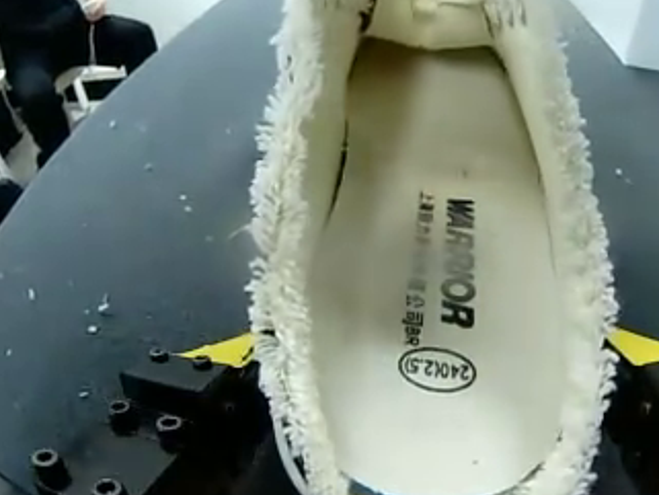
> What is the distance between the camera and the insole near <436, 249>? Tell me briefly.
The distance from the camera to the insole near <436, 249> is 12.0 cm.
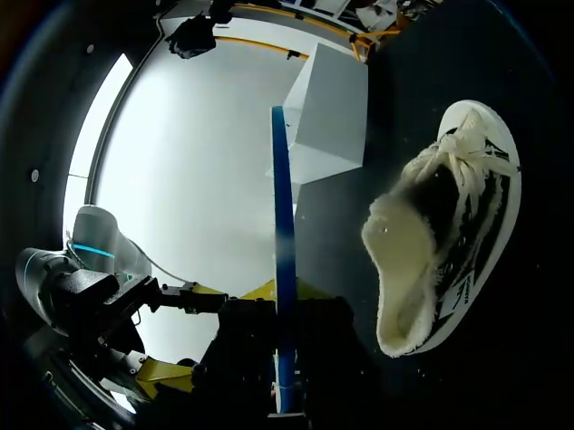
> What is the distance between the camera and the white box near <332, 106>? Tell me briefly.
The distance from the camera to the white box near <332, 106> is 32.1 cm.
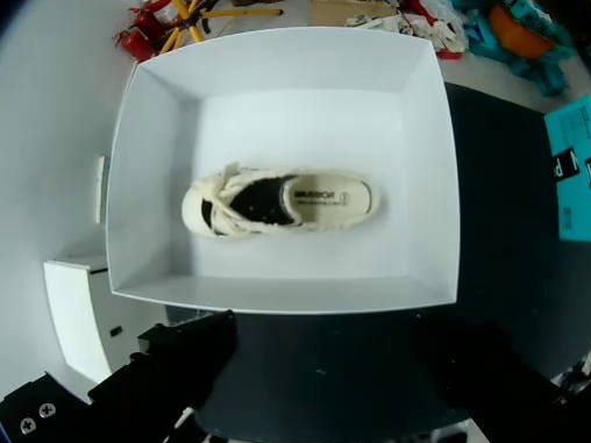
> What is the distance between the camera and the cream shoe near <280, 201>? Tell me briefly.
The distance from the camera to the cream shoe near <280, 201> is 26.3 cm.
